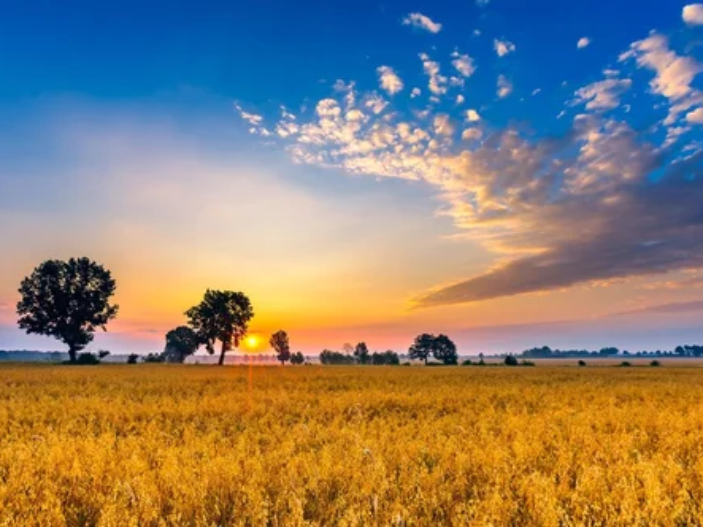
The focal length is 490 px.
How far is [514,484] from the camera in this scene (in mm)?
6046

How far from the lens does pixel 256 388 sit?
75.2 ft

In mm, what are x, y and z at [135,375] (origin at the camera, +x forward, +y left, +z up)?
(34400, 15510, -8077)

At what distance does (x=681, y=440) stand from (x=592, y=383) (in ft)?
73.6

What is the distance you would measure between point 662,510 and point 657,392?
2067 centimetres

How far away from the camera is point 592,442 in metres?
8.78

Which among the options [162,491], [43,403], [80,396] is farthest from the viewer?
[80,396]

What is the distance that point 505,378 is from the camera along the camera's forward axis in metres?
34.8

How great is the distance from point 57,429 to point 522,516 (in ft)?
29.1

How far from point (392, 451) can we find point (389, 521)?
3.00 meters

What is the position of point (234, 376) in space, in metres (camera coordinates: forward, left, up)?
(36.40, 8.83, -8.54)

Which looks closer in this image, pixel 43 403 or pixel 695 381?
pixel 43 403

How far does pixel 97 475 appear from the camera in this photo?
5.75 metres

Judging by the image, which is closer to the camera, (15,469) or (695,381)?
(15,469)

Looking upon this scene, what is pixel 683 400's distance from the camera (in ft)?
59.4

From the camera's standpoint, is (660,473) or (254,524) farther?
(660,473)

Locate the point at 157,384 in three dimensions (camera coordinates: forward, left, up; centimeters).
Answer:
(2358, 951, -599)

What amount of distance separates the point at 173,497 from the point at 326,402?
10.3m

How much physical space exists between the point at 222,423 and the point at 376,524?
7.24 meters

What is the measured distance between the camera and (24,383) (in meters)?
24.8

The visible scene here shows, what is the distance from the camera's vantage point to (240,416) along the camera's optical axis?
39.7 ft

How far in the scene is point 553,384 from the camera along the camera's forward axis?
90.5ft

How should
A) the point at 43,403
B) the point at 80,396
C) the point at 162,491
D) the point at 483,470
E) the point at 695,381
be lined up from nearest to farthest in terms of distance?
the point at 162,491 → the point at 483,470 → the point at 43,403 → the point at 80,396 → the point at 695,381
